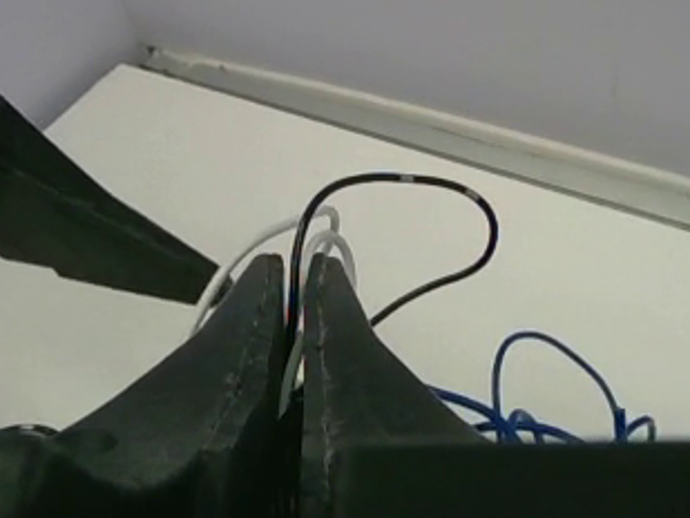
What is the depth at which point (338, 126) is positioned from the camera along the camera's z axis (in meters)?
0.705

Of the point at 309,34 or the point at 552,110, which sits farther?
the point at 309,34

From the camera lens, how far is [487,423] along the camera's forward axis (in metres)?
0.498

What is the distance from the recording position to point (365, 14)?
0.647m

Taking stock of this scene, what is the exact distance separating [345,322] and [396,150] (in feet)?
1.839

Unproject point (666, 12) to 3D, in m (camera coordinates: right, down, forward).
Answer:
(0.181, -0.138, 0.486)

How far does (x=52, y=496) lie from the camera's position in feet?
0.118

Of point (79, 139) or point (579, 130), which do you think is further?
point (79, 139)

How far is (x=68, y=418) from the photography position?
0.579 m

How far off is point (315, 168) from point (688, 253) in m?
0.276

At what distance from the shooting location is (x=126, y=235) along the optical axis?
22.6cm

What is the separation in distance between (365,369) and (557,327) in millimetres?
449

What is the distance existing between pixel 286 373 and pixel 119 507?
6.0 centimetres

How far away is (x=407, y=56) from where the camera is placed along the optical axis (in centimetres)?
65.6

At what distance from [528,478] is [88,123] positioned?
81.1cm

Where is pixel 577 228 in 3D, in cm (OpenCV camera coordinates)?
(14.9, -2.0, 57.0)

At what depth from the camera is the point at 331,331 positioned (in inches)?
4.24

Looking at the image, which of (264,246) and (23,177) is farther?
(264,246)

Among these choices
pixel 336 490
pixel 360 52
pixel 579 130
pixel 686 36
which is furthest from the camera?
pixel 360 52

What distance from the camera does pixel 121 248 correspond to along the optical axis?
0.232 metres

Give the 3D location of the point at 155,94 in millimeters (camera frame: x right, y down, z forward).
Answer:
(-175, -151, 799)

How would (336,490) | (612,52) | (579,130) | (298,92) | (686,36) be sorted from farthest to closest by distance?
1. (298,92)
2. (579,130)
3. (612,52)
4. (686,36)
5. (336,490)

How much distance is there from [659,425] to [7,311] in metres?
0.459
